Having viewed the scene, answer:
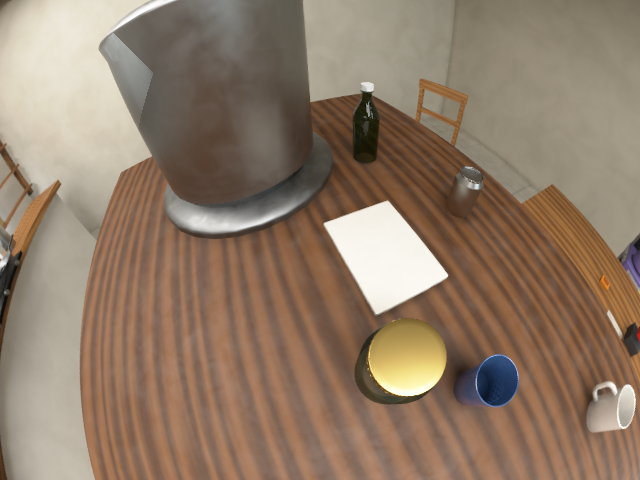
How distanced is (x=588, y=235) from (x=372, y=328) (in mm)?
1276

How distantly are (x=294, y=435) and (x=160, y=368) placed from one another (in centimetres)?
26.6

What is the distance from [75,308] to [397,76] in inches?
163.52

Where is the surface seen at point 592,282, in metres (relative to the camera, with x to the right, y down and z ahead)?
(1.119, 0.175, 0.550)

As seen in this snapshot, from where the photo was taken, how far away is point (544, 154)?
5.976ft

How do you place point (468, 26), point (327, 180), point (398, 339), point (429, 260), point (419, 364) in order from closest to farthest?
point (419, 364) → point (398, 339) → point (429, 260) → point (327, 180) → point (468, 26)

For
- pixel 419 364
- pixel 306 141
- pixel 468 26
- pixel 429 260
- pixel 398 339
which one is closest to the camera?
pixel 419 364

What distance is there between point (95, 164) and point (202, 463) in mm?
2922

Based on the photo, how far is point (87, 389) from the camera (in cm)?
29.0

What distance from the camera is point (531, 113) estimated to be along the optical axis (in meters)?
1.760

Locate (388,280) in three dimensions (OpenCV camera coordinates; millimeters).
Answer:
(120, 71, 416)

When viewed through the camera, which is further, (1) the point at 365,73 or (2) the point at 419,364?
(1) the point at 365,73

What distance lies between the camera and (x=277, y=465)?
9.76 inches

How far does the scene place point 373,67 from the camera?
2.309m

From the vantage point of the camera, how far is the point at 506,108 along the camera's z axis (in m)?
2.053

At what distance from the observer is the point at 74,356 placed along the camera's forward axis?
3.464 feet

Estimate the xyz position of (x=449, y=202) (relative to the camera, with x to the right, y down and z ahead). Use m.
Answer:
(0.293, -0.085, 0.501)

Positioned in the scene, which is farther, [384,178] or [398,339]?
[384,178]

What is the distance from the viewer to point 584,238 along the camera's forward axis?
680 millimetres

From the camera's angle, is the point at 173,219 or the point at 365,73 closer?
the point at 173,219

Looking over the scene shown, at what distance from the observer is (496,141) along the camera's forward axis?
2426 mm

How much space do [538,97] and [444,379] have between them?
3042mm

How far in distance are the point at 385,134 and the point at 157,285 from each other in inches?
31.12
